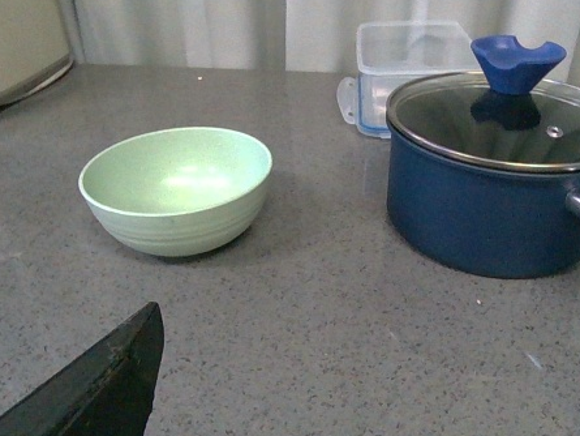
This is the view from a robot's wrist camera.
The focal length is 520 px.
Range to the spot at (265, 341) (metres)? The spot at (265, 341) sits about 0.307 m away.
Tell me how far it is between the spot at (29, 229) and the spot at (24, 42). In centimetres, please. My estimate is 35.4 cm.
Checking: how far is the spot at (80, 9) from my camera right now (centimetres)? Looks like 74.3 cm.
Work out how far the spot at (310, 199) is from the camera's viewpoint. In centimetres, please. Depth: 44.2 cm.
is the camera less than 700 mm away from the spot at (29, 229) yes
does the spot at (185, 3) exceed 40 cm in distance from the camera yes
